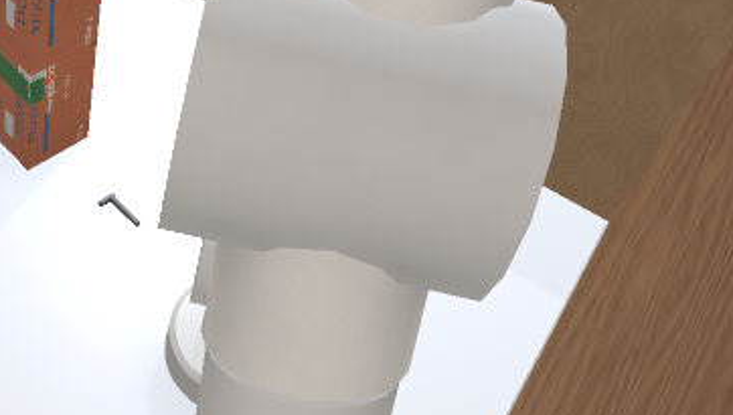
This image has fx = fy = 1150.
1. Can you tell how far the spot at [79, 219] is from the camera? (in cm) Roughly is fine.
86
2. distance the spot at [418, 55] and the spot at [63, 53]
(in cm) Roughly is fine.
58
3. How much farther away does the spot at [63, 53] sit than the spot at [458, 33]? (in cm) Roughly is fine.
52
